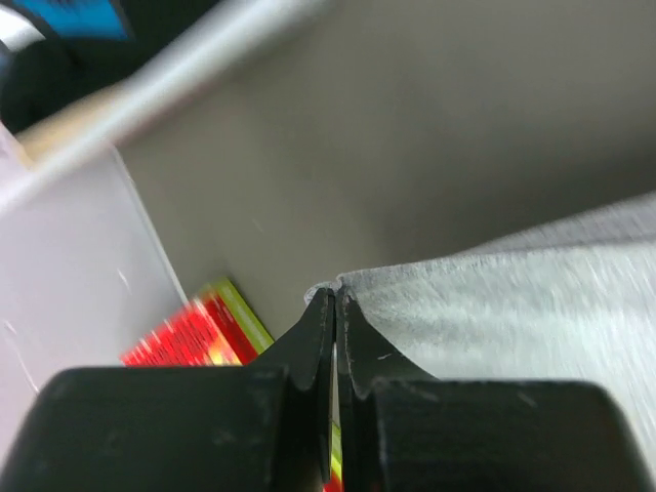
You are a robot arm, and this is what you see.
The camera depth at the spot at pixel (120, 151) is 37.0 centimeters.
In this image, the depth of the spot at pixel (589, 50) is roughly 20.2 centimeters.
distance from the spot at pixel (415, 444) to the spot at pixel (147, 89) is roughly 22.1 centimeters
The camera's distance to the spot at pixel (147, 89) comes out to 20.2 centimeters.
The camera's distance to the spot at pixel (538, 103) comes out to 21.7 centimeters.
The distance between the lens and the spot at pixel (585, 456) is 2.9 centimeters.
